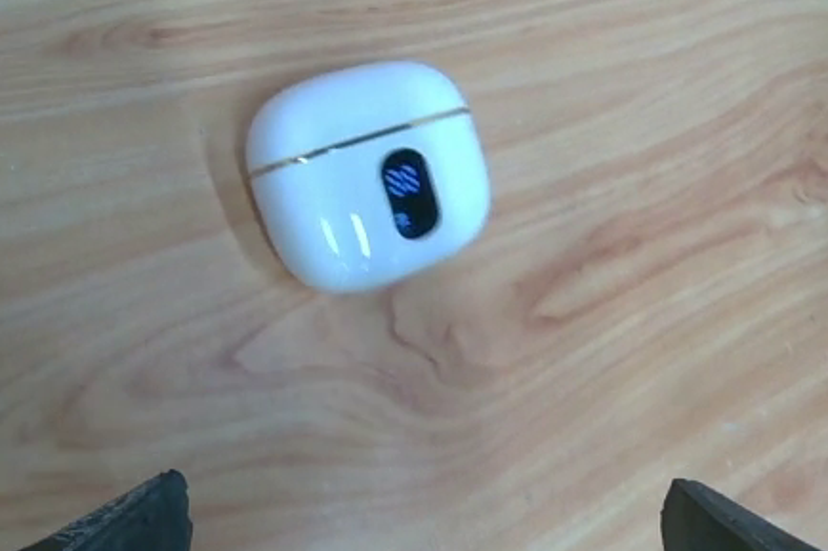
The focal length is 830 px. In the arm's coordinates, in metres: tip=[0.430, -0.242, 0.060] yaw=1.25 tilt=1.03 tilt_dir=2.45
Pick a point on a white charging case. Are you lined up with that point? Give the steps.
White charging case: at (367, 163)
Going straight down, the gripper lands at: (319, 480)
Offset right in the picture ≈ -0.003 m
Offset up in the picture ≈ 0.066 m
Picture right, in the arm's axes = (cos(yaw), sin(yaw)) = (cos(1.25), sin(1.25)) = (0.315, 0.949)
Picture up, in the arm's axes = (-sin(yaw), cos(yaw)) = (-0.949, 0.315)
Move = offset right × picture right + offset up × picture up = -0.003 × (0.315, 0.949) + 0.066 × (-0.949, 0.315) = (-0.064, 0.018) m
New position = tip + move = (0.430, -0.242) + (-0.064, 0.018) = (0.366, -0.224) m
Distance to move = √((-0.064)² + 0.018²) = 0.066 m
Lined up (within 0.02 m)? 0.066 ≥ 0.02, so no
